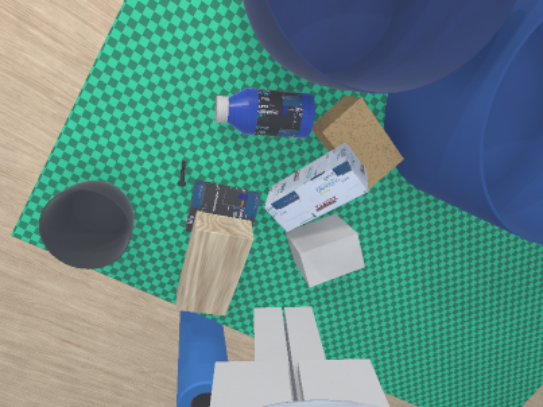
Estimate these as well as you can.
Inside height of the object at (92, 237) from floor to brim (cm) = 7.3 centimetres
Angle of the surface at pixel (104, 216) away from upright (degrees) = 90°
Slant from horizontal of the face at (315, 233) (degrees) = 90°
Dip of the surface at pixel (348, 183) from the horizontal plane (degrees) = 28°
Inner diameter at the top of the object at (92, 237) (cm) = 9.0 centimetres
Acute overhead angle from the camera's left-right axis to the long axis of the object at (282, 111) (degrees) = 6°
